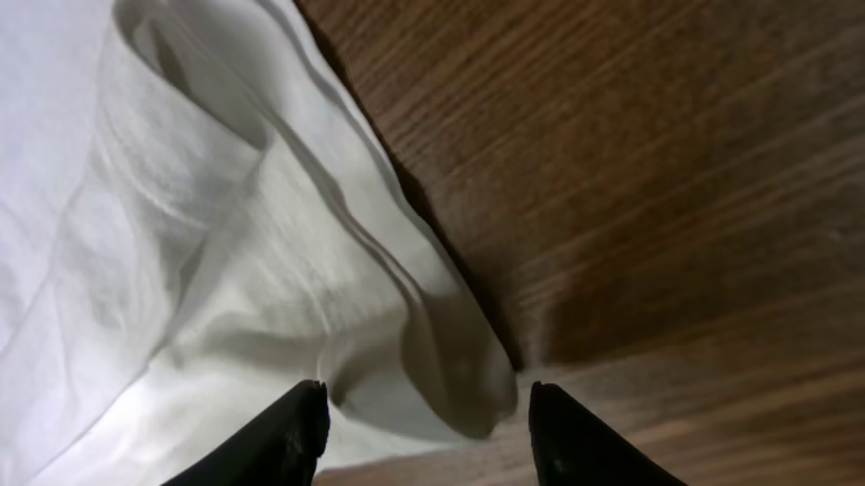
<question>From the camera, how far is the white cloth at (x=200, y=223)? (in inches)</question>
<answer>About 4.9 inches.</answer>
